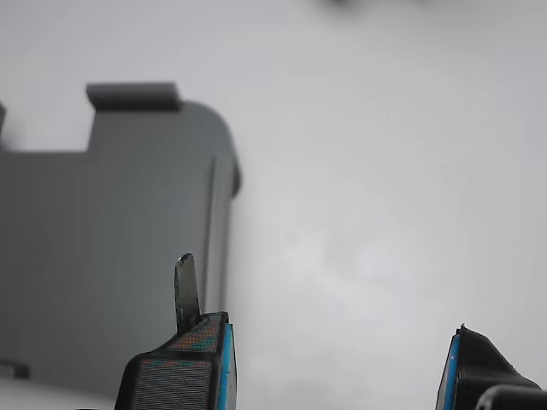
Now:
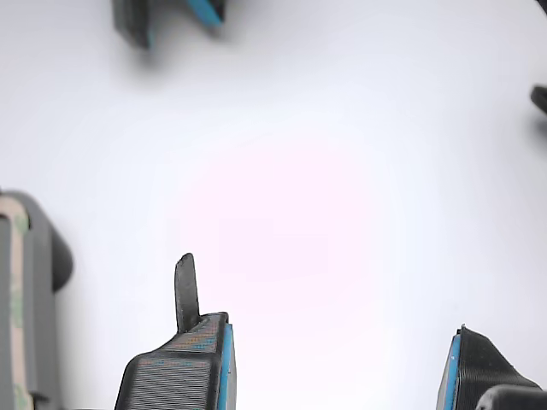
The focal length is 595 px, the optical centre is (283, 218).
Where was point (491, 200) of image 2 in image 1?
out of view
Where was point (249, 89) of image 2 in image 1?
[444, 33]
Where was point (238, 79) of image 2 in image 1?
[434, 19]
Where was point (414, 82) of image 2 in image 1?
out of view
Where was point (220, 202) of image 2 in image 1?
[407, 141]
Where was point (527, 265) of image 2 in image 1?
out of view
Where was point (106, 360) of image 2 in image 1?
[266, 279]
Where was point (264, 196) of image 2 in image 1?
[448, 146]
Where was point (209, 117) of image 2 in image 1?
[404, 51]
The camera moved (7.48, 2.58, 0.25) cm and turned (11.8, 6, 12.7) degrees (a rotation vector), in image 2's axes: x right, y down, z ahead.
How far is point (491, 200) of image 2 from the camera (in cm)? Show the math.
In image 1: out of view, so can't triangulate
Estimated depth: about 37.0 cm
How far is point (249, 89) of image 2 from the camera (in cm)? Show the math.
In image 1: (444, 33)
Lens distortion: too large to triangulate
Estimated depth: about 41.6 cm
